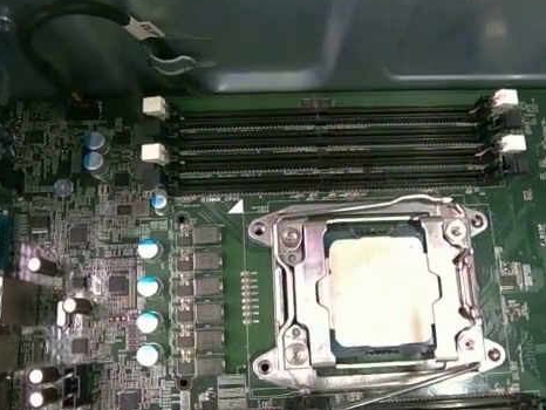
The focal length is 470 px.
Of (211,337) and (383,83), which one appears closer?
(211,337)

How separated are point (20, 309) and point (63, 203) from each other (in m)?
0.05

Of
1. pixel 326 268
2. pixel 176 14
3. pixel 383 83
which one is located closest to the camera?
pixel 176 14

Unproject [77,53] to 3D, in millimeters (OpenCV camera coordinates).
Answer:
(-74, -58, 180)

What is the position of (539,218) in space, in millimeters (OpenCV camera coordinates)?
(118, 6, 204)

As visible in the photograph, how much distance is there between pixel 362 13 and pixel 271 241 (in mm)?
94

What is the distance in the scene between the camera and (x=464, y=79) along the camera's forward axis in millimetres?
212

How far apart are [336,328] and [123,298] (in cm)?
8.7

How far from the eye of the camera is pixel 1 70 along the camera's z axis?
0.17 m

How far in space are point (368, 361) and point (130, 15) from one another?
0.16 meters

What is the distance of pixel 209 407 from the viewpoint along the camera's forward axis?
0.585 feet

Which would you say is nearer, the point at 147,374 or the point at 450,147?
the point at 147,374

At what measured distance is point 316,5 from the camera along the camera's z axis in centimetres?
16.5

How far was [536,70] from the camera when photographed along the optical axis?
0.689ft

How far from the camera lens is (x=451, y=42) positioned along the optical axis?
0.19 m

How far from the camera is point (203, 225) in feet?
0.64

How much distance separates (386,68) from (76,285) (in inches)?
6.26

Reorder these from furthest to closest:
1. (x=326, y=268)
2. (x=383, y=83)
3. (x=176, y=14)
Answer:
1. (x=383, y=83)
2. (x=326, y=268)
3. (x=176, y=14)

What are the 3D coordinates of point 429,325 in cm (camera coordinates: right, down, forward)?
(6.3, 4.8, 18.2)

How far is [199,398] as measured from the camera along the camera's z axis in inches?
7.05

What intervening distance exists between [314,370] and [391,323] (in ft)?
0.12

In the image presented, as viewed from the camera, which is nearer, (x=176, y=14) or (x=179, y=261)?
(x=176, y=14)

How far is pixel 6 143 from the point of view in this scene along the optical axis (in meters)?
0.20
